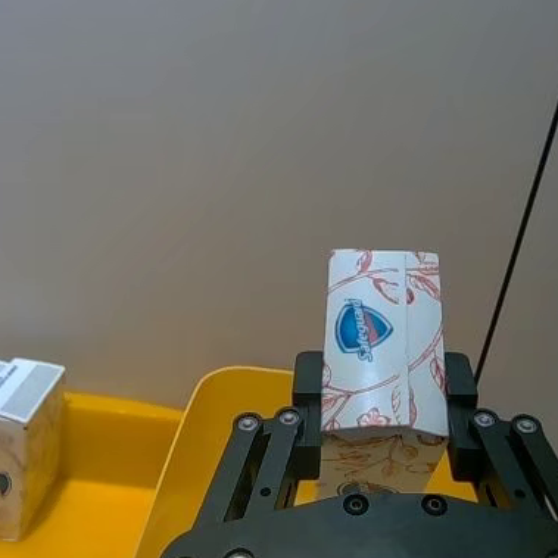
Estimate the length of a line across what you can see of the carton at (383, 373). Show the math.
Physical span ≈ 3.2 cm
Endpoints: (324, 372), (443, 375)
Span in the image = √((443 - 324)² + (375 - 372)²) = 119 px
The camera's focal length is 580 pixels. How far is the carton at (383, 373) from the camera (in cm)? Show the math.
Depth = focal length × physical span / span in the image = 580 × 3.2 / 119 = 15.6 cm
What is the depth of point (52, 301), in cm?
39.9
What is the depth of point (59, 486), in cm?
42.4
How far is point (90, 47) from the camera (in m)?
0.338
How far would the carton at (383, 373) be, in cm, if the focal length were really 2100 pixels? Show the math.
Depth = focal length × physical span / span in the image = 2100 × 3.2 / 119 = 56.5 cm
